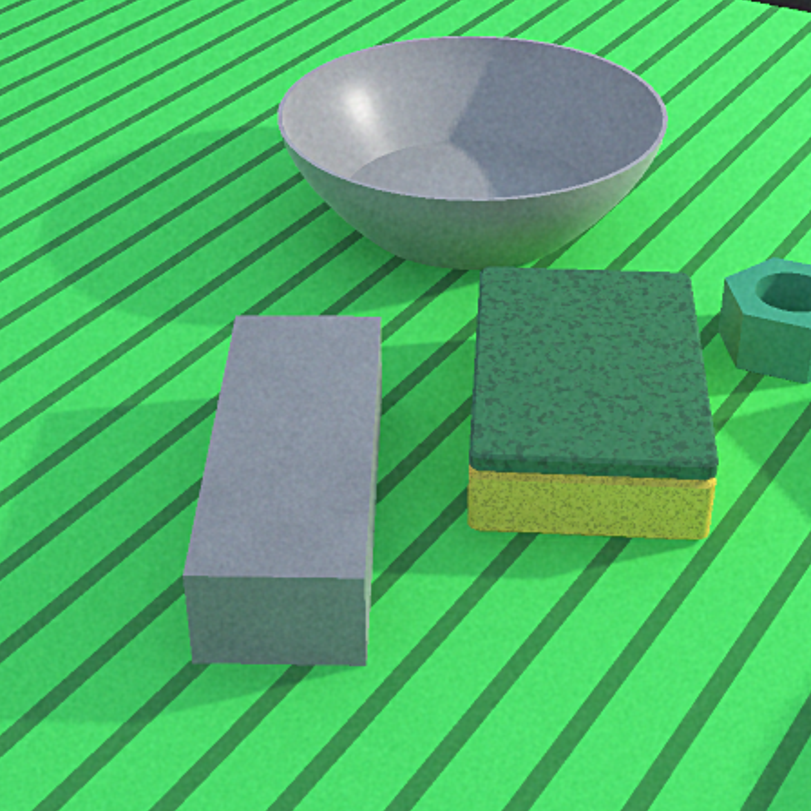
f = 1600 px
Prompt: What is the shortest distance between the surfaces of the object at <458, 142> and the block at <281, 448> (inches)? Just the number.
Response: 2.2

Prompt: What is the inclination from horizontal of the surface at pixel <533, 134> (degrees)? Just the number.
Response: 49

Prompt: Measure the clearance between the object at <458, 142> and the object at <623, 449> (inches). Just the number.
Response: 0.8

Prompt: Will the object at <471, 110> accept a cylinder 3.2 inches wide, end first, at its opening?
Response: yes

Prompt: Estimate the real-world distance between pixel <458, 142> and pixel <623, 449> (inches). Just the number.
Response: 9.2

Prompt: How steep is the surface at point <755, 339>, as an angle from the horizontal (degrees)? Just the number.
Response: 90

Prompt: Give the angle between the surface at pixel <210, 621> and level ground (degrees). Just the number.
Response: 90

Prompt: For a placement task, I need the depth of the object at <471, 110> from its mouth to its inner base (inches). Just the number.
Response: 1.3

